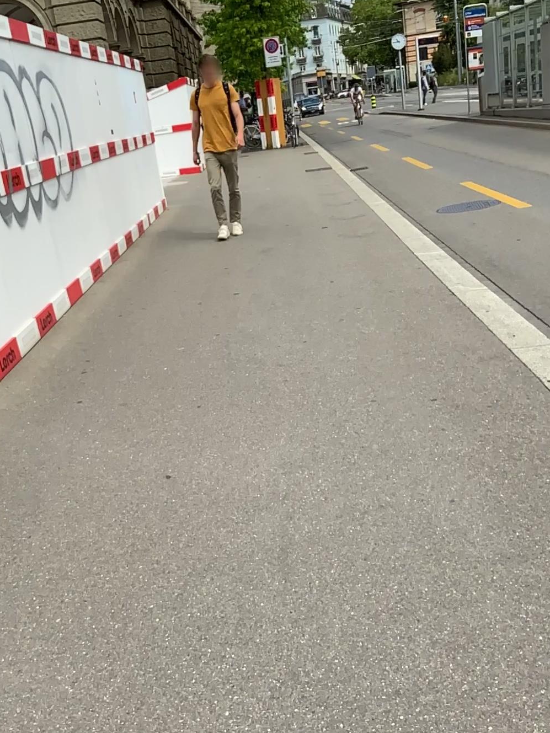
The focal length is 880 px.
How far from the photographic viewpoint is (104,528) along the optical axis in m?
3.12

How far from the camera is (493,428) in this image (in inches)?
144

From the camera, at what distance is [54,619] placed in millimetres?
2567

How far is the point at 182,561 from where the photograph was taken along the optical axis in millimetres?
2830

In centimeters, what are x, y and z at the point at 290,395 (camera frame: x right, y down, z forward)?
(8, 14, 431)

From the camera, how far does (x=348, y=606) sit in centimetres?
249

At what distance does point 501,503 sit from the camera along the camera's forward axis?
299 centimetres

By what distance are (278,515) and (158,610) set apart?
26.1 inches

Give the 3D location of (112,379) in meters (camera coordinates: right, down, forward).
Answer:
(-0.89, 0.07, 4.86)

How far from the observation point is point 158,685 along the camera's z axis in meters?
2.22

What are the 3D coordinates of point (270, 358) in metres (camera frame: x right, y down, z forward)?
(-0.03, -0.04, 4.92)

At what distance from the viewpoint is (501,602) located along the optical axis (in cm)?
242

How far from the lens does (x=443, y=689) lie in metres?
2.09
